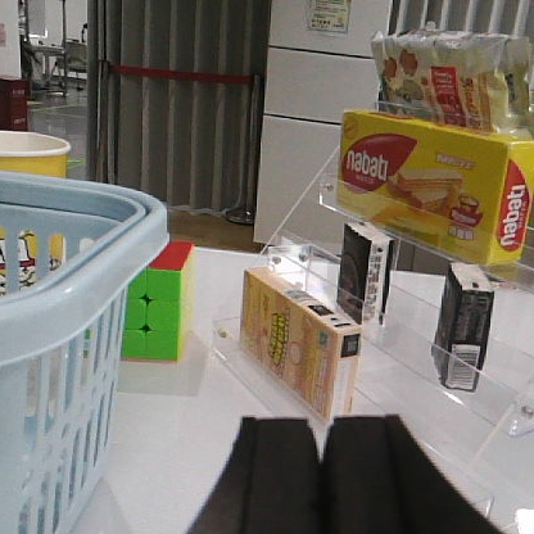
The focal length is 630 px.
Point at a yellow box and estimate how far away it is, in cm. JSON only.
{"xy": [451, 186], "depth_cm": 48.2}
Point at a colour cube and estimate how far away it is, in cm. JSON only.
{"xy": [161, 294], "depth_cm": 55.5}
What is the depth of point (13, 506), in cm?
26.6
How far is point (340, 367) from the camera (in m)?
0.480
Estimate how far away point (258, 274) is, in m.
0.581
